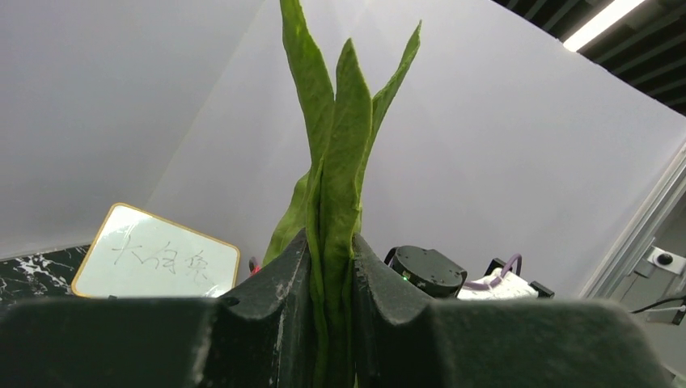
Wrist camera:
Q1. From the camera, how far is the white board near (154, 255)?
A1. About 722 millimeters

Q2. From the camera, how far is the long green leaf near (332, 203)?
A2. About 114 millimeters

Q3. From the camera, how far is pixel (163, 136)?
A3. About 859 millimeters

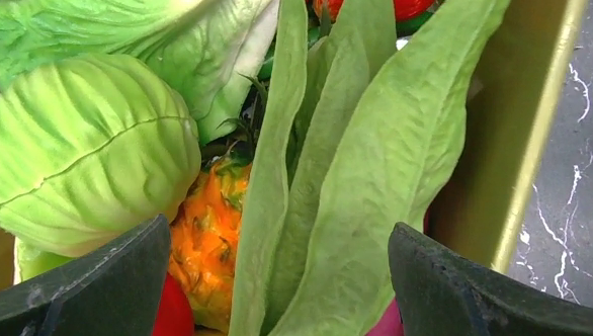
Q4. From the camera, how far is the long green leaf near (347, 180)?
A4. About 156 millimeters

Q5. From the camera, how far is the pale green cabbage near (79, 150)?
A5. About 158 millimeters

Q6. From the camera, how far is pixel (424, 49)?
A6. About 153 millimeters

